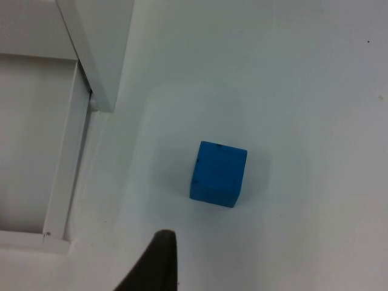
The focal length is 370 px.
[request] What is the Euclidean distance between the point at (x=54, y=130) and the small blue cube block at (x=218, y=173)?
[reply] About 20.9 centimeters apart.
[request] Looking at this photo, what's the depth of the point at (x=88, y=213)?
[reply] That's 40.1 centimeters.
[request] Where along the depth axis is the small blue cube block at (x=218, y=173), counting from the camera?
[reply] It's roughly 37.2 centimeters from the lens.
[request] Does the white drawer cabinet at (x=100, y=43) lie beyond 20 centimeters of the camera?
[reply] yes
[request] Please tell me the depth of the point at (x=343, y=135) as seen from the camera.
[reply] I'd estimate 45.6 centimeters.
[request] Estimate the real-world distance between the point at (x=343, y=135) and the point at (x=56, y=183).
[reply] About 33.5 centimeters.
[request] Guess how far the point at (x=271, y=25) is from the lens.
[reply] Maybe 53.3 centimeters.
